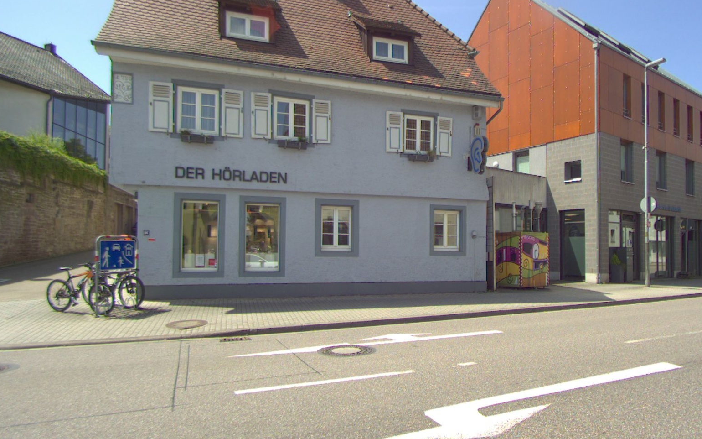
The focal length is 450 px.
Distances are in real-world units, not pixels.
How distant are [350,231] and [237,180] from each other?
11.0 ft

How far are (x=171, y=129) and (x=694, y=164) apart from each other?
2611 cm

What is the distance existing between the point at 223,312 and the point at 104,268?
2.59 meters

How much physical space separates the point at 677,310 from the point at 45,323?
1363 cm

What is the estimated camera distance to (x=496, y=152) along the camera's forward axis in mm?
22379

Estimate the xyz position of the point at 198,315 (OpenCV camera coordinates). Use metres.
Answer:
(-3.18, 1.92, 9.53)

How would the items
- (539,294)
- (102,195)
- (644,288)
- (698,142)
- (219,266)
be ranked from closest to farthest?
(219,266), (539,294), (644,288), (698,142), (102,195)

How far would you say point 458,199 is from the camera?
13638mm

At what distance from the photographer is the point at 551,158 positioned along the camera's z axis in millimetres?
19697

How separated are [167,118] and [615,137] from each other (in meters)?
17.6

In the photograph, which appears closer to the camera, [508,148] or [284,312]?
[284,312]

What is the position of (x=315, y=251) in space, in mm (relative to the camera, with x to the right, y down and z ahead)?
(-963, 856, 12396)

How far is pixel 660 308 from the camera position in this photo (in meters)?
10.8

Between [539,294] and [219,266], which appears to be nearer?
[219,266]

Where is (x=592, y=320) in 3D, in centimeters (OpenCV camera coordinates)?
(503, 201, 897)

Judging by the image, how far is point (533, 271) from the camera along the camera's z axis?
15.2 metres

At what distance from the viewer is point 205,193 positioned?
38.6ft

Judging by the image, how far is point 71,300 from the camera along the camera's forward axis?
31.7 feet

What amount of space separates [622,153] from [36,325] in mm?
21730

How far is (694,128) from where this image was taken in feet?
78.5

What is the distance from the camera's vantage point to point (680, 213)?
22.2 m

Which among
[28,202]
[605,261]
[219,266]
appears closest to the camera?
[219,266]

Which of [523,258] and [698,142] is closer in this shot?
[523,258]
